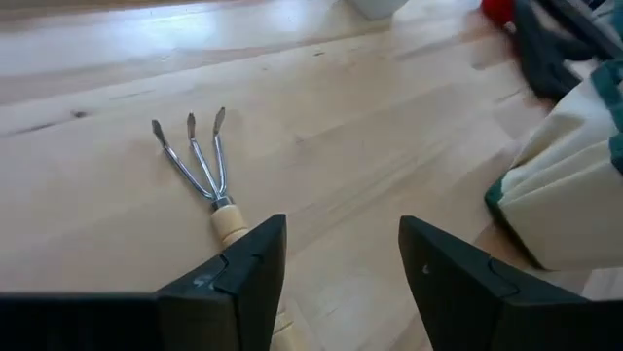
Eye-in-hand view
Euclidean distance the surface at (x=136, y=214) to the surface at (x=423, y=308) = 166 mm
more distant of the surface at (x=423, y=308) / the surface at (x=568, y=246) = The surface at (x=568, y=246)
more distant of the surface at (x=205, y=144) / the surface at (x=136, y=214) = The surface at (x=205, y=144)
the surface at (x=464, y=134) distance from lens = 327 mm
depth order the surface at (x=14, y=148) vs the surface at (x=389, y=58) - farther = The surface at (x=389, y=58)
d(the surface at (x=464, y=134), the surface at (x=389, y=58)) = 114 mm
